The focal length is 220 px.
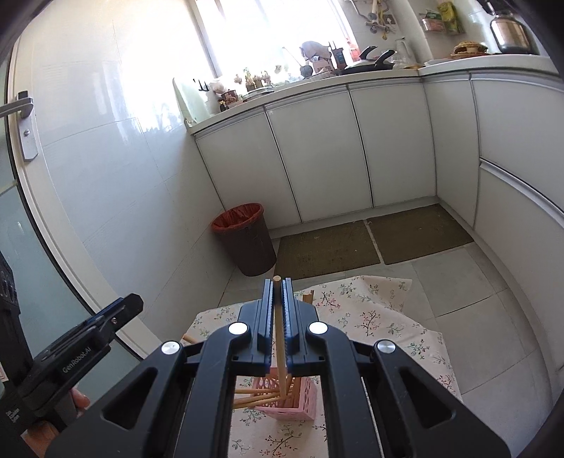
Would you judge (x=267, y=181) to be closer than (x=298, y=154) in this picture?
No

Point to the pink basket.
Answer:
(300, 402)

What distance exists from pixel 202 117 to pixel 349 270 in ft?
3.65

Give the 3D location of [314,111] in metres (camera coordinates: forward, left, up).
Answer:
(0.870, -0.167, 0.552)

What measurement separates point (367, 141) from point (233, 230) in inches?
29.38

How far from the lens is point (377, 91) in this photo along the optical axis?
2.508ft

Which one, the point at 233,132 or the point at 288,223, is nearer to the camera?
the point at 233,132

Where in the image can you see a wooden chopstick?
(280, 348)

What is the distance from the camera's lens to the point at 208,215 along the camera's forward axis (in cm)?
104.6

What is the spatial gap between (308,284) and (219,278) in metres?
0.43

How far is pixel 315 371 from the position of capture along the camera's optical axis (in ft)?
0.21

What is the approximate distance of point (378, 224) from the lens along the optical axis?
1087 millimetres

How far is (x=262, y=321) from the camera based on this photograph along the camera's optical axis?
0.08 metres

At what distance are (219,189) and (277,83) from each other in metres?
0.90

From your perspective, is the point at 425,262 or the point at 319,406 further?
the point at 425,262

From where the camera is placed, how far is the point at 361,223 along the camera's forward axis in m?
1.15

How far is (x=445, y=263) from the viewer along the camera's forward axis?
2.291 feet

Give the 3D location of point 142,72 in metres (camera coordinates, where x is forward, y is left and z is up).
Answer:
(0.620, 0.601, 0.710)

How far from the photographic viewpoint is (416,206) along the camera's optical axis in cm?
106.1
